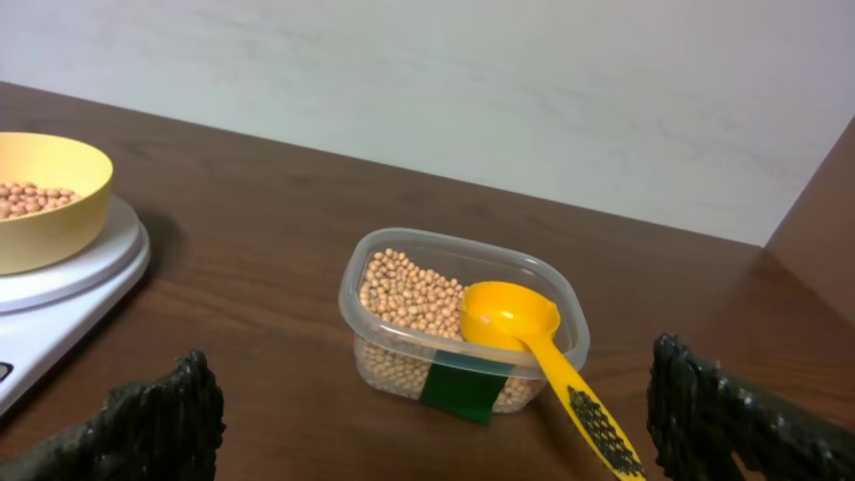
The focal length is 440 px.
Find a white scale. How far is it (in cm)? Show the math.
Position in the image: (60, 295)
Edge pixels: (28, 272), (86, 332)
Apparent span = √((86 − 28)² + (332 − 272)²) = 83 px
Real span ≈ 4.8 cm
Depth = focal length × real span / apparent span = 440 × 4.8 / 83 = 25.4 cm
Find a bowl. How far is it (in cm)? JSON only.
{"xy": [48, 161], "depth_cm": 30.6}
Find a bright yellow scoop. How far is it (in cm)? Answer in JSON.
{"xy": [512, 318], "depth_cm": 28.5}
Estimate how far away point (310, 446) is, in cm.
24.9
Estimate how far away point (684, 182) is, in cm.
62.1
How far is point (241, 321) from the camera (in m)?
0.317
